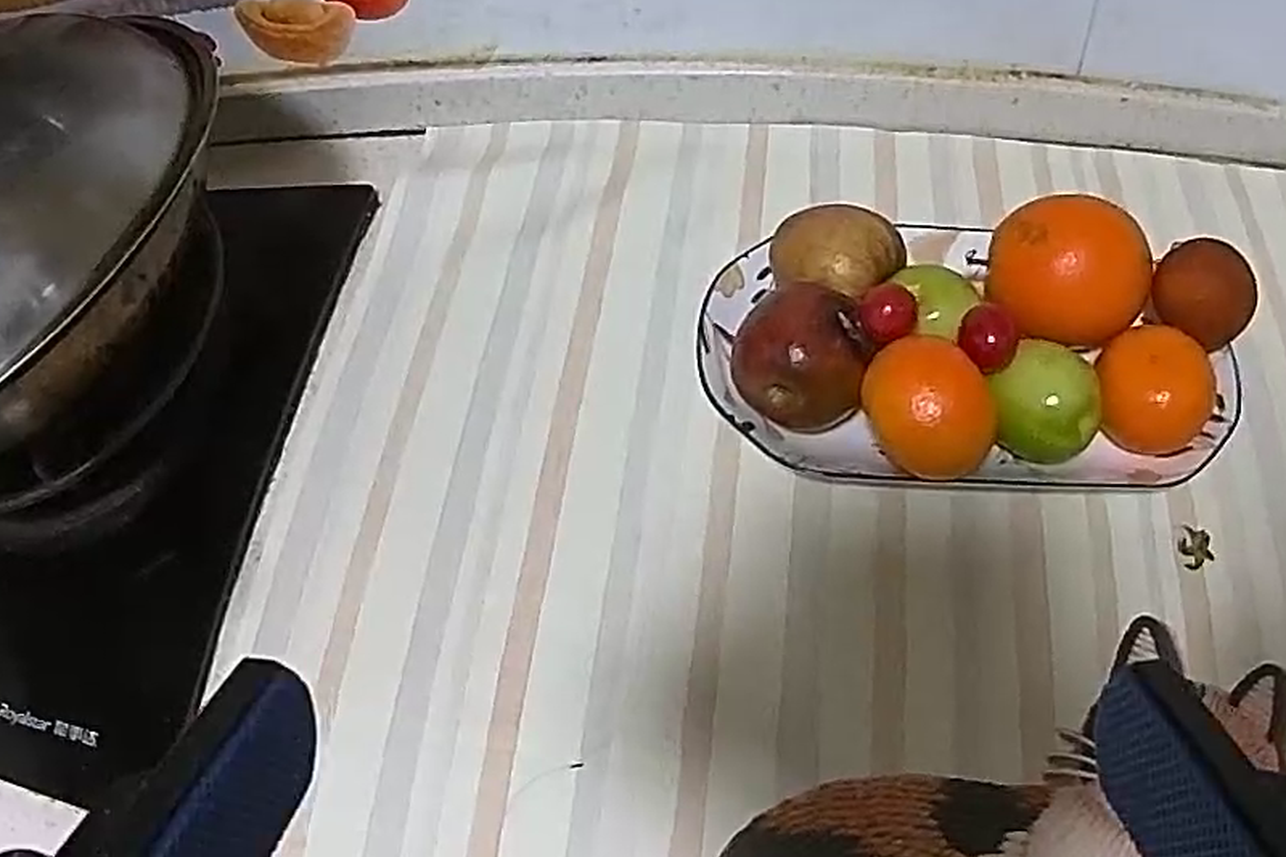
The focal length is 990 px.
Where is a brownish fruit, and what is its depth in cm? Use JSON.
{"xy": [794, 360], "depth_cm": 42.5}
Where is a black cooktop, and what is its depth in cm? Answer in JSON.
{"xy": [53, 672], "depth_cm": 40.1}
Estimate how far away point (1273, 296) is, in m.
0.514
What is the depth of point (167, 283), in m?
0.427
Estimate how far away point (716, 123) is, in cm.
61.4
